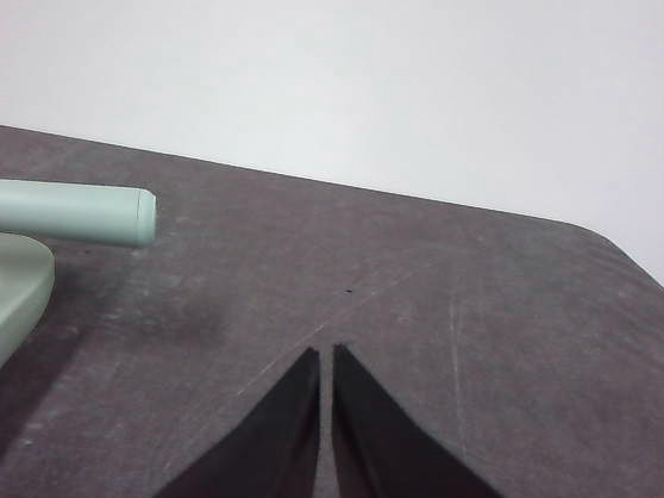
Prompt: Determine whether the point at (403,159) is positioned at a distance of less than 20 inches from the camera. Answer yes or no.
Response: No.

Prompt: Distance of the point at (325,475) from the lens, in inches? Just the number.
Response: 11.6

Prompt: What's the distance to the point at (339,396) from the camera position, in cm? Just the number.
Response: 10.1

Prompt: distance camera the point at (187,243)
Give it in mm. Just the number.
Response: 500

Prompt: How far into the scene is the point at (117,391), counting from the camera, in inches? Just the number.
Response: 12.6

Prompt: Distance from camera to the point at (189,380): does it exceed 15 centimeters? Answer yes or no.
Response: Yes.

